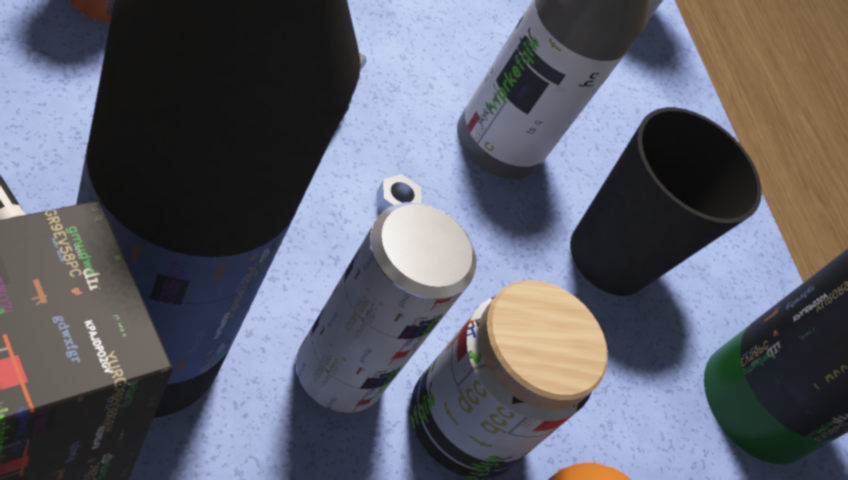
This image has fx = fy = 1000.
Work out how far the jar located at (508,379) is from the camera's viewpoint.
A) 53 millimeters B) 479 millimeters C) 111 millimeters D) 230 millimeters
B
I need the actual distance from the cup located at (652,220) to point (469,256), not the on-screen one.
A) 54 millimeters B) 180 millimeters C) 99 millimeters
B
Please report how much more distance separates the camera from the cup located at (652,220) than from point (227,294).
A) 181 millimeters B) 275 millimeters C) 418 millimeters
A
